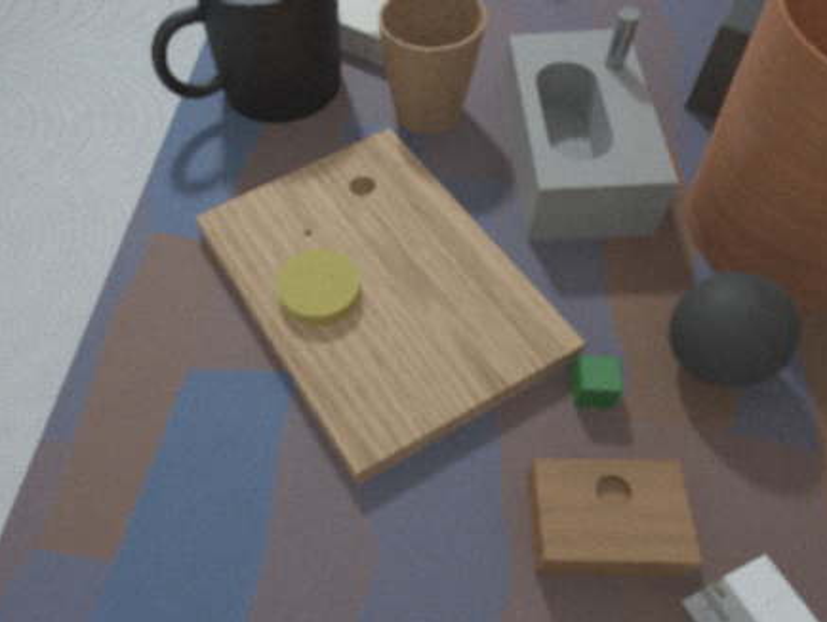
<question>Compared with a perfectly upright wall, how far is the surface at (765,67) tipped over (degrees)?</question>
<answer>about 2°</answer>
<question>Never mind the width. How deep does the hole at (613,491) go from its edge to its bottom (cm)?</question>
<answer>about 0.5 centimeters</answer>
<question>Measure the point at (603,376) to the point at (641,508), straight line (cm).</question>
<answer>about 6.8 centimeters</answer>
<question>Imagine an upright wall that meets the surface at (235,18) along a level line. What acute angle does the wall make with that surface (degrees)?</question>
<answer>about 0°</answer>
